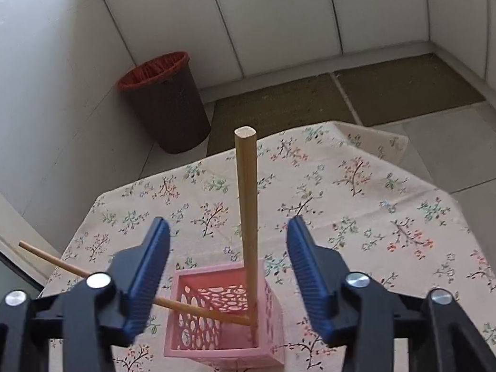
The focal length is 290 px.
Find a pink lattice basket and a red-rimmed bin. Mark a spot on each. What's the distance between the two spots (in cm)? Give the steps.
Pink lattice basket: pixel (206, 341), depth ≈ 22.5 cm
Red-rimmed bin: pixel (161, 92), depth ≈ 87.8 cm
Gap in the image plane ≈ 40.4 cm
Depth gap = 87.8 − 22.5 = 65.3 cm
Total distance = √(gap in the image plane² + depth gap²) = √(40.4² + 65.3²) = 76.8 cm
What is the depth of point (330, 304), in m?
0.071
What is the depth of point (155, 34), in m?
1.026
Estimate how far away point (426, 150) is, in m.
0.664
